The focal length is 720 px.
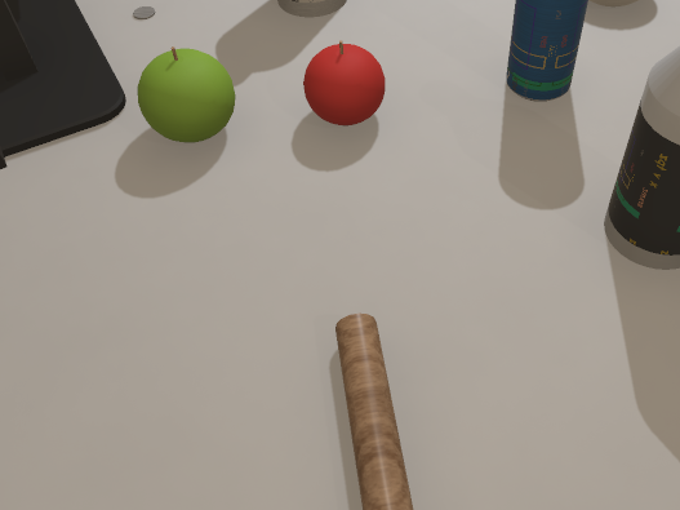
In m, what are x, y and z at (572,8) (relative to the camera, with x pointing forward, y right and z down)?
(0.501, 0.167, -0.177)

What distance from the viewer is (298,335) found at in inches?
17.55

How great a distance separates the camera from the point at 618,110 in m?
0.556

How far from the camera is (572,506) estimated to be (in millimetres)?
365

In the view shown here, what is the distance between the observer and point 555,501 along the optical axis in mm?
367

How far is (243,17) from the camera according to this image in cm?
67.3

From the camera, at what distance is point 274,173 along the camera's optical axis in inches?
21.18

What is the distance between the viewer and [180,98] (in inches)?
20.35

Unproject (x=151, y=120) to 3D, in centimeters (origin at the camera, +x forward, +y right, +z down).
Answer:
(53.4, -13.6, -9.8)

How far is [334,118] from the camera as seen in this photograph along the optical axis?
0.541 metres

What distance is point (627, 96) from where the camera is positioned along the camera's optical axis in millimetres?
566
